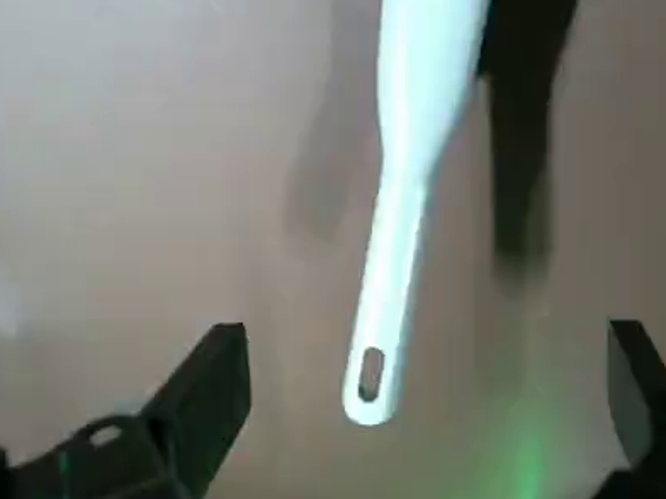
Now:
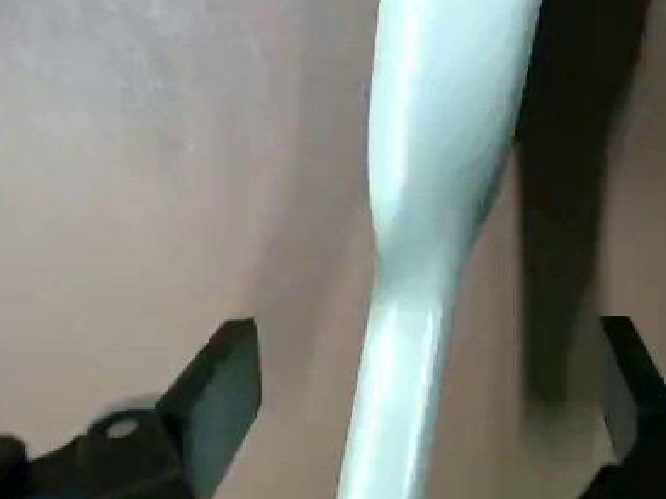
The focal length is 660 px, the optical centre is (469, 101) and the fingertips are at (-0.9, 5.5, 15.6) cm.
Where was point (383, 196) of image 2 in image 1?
[387, 124]
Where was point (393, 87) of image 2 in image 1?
[391, 64]
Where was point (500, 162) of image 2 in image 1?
[463, 108]
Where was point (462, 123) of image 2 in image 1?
[435, 97]
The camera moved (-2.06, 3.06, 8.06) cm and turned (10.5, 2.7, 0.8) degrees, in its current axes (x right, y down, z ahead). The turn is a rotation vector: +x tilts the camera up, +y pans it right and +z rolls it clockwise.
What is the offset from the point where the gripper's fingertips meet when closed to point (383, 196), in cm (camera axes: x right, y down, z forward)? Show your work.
Same point in image 1: (387, 124)
Lens distortion: small
Corrected for the turn = (387, 124) rotated by (-10.5, -2.7, -0.8) degrees = (354, 249)
Parallax in y = 249 - 196 = 53 px
Pixels from centre = 249 - 101 = 148 px
Depth = (focal length * move down - pixels from centre * move ahead) / parallax = (660 * 3.06 - 148 * 8.06) / 53 = (2019.6 - 1192.88) / 53 = 826.72 / 53 = 15.6 cm
Right of the camera = (x - centre x) * depth / focal length = (383 - 469) * 15.6 / 660 = -2.0 cm
Down from the camera = (y - centre y) * depth / focal length = (196 - 101) * 15.6 / 660 = 2.2 cm
From the fingertips = (right, down, depth) - fingertips = (-2.0, 2.2, 15.6) - (-0.9, 5.5, 15.6) = (-1.1, -3.3, 0.0) cm
Between the fingers? no
